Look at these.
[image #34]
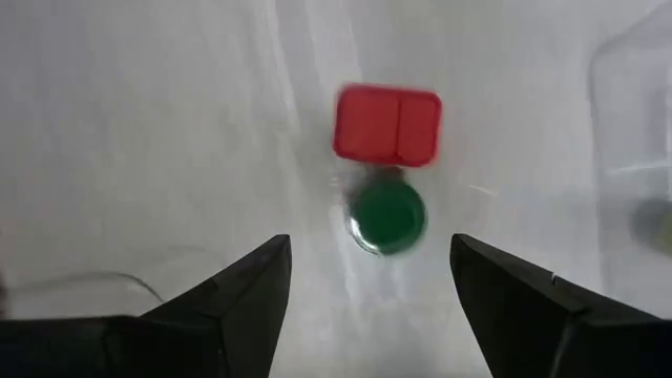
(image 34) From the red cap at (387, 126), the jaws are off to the left as seen in the photo.
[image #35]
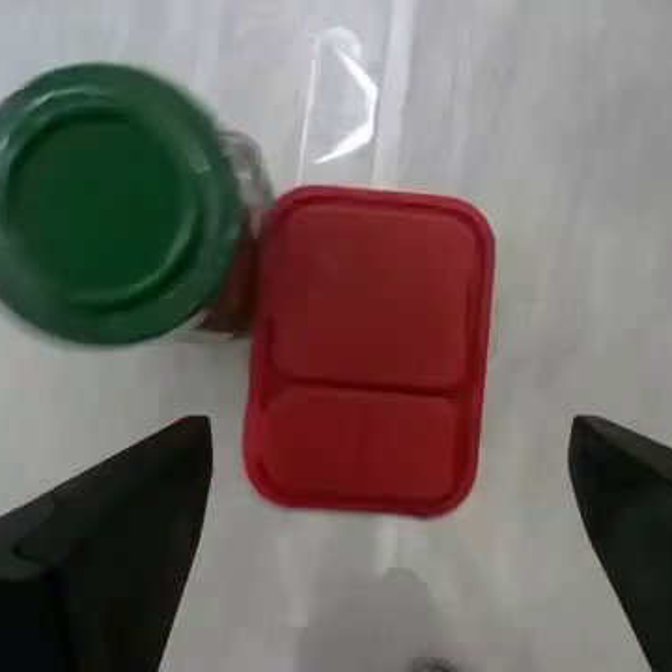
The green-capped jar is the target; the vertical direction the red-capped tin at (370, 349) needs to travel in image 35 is up.
